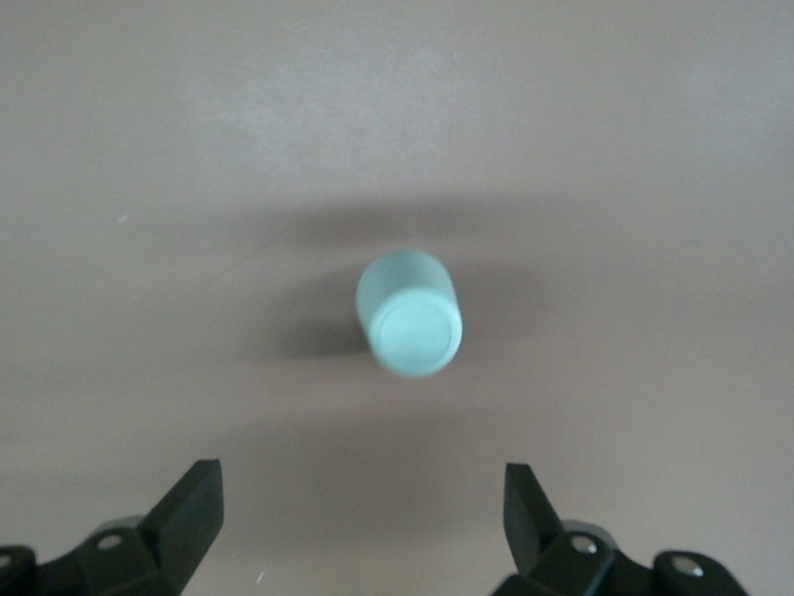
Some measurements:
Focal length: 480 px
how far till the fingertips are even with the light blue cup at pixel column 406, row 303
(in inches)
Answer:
5.0 inches
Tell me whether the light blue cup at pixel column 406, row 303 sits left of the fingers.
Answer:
nope
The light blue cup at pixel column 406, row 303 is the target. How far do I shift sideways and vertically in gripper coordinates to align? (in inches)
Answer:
0.6 inches to the right; 1.7 inches up
